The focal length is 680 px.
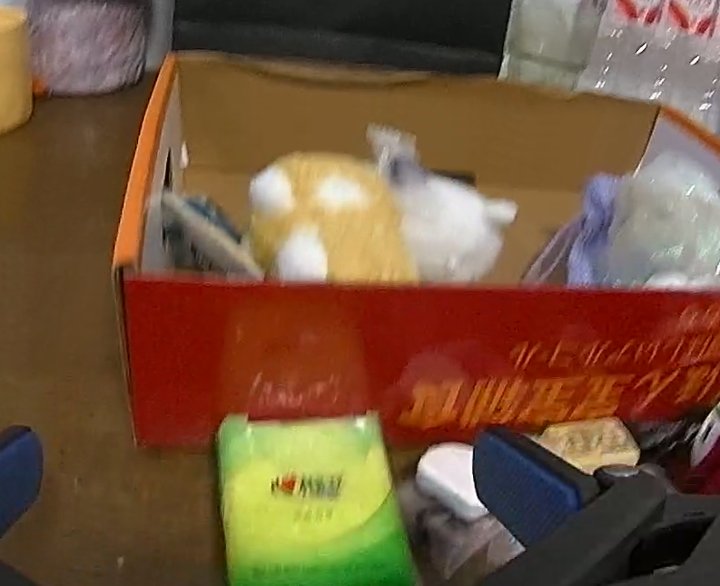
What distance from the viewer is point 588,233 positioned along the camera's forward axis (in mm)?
326

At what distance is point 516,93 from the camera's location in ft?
1.308

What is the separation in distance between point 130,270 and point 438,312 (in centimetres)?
8.6

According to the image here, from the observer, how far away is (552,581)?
0.072 meters

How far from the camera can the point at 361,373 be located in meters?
0.203

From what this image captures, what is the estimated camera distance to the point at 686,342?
0.224 m

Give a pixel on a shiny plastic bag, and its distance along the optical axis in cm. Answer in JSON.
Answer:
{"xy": [661, 229], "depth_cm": 26.3}

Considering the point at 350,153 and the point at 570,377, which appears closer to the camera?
the point at 570,377

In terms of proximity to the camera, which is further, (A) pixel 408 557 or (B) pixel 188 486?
(B) pixel 188 486

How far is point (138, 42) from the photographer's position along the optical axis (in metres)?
0.508

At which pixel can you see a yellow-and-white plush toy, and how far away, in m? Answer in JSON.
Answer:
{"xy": [336, 223], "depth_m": 0.248}

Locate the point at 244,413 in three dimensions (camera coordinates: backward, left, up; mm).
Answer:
(-206, 35, -37)

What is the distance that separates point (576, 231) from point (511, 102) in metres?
0.109

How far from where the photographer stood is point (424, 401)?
0.705 feet

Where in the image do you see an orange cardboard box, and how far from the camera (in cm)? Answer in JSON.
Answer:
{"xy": [498, 374], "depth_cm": 21.3}

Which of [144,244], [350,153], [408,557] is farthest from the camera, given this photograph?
[350,153]

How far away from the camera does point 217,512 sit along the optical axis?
197mm

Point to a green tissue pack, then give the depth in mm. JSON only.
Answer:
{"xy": [311, 516], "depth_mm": 176}

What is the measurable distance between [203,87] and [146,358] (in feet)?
0.732

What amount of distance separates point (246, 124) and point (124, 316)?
0.226 meters

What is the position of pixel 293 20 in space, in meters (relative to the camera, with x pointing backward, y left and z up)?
(-0.471, 0.045, 0.200)
